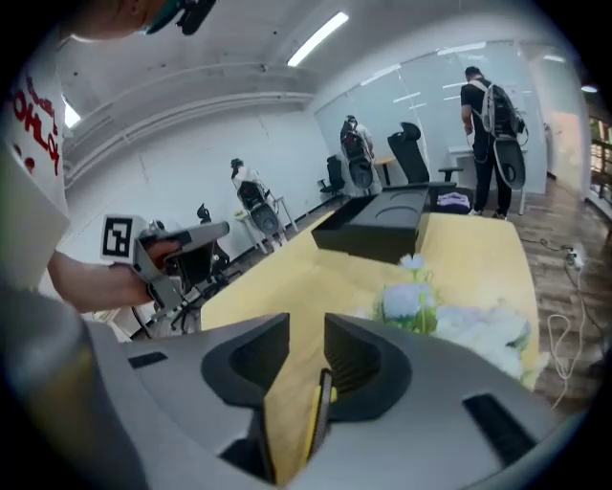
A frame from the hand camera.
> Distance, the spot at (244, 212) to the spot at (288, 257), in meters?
2.357 m
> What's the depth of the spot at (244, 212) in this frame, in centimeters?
244.8 cm
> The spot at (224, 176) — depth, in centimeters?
223.2 cm
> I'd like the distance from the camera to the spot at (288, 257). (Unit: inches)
17.0 in
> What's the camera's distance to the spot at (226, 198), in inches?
91.4 in
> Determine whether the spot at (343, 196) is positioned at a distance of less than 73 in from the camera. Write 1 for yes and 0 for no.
0
